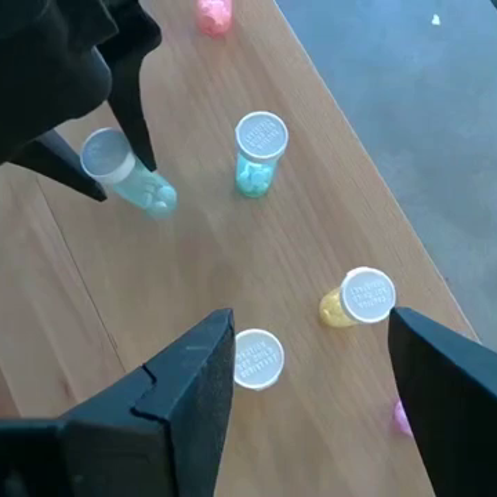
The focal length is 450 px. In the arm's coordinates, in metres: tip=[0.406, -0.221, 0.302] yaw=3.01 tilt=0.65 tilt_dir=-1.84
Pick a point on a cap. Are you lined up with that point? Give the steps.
Cap: at (260, 349)
Going straight down, the gripper lands at: (278, 349)
Error right in the picture ~ -0.008 m
Error up in the picture ~ -0.001 m
Picture right, in the arm's axes = (cos(yaw), sin(yaw)) = (cos(3.01), sin(3.01)) = (-0.991, 0.131)
Picture up, in the arm's axes = (-sin(yaw), cos(yaw)) = (-0.131, -0.991)
Move = error right * picture right + error up * picture up = -0.008 * (-0.991, 0.131) + (-0.001) * (-0.131, -0.991) = (0.008, 0.000) m
New position = tip + move = (0.406, -0.221) + (0.008, 0.000) = (0.414, -0.221) m
Length of the move = sqrt(0.008**2 + 0.000**2) = 0.008 m
Lined up (within 0.02 m)? 0.008 < 0.02, so yes
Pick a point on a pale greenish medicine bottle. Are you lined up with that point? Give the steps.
Pale greenish medicine bottle: at (112, 164)
Going straight down, the gripper lands at: (278, 349)
Error right in the picture ~ -0.085 m
Error up in the picture ~ 0.091 m
Picture right, in the arm's axes = (cos(yaw), sin(yaw)) = (cos(3.01), sin(3.01)) = (-0.991, 0.131)
Picture up, in the arm's axes = (-sin(yaw), cos(yaw)) = (-0.131, -0.991)
Move = error right * picture right + error up * picture up = -0.085 * (-0.991, 0.131) + 0.091 * (-0.131, -0.991) = (0.072, -0.101) m
New position = tip + move = (0.406, -0.221) + (0.072, -0.101) = (0.478, -0.322) m
Length of the move = sqrt(0.072**2 + (-0.101)**2) = 0.124 m
Lined up (within 0.02 m)? 0.124 >= 0.02, so no
